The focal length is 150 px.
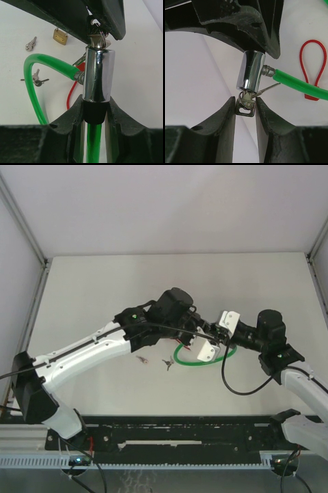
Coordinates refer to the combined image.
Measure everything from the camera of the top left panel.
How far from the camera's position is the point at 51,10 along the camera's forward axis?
3.23 inches

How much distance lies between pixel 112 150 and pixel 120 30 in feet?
0.253

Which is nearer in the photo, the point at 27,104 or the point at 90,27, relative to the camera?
the point at 90,27

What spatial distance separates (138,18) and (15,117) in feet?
1.797

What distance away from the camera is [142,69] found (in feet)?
1.466

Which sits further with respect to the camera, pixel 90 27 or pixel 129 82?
pixel 129 82

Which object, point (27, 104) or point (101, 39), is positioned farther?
point (27, 104)

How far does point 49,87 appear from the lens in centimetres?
33.6

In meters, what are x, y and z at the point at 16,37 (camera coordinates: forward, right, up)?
(0.367, -0.155, 0.105)

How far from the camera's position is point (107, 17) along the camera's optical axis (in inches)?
3.20

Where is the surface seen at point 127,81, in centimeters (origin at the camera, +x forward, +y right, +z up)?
(40.8, 13.3, 0.0)

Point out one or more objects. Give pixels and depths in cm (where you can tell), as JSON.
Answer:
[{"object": "key", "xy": [95, 31], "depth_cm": 10.2}, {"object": "green cable", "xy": [32, 88]}, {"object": "small brass padlock", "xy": [59, 36], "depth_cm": 37.8}]

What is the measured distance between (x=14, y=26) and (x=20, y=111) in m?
0.216

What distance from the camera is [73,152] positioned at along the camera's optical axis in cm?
6.7

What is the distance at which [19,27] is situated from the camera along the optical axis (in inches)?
15.08

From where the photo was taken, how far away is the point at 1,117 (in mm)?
286

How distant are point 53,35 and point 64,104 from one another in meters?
0.184

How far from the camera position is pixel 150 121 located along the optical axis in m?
0.371
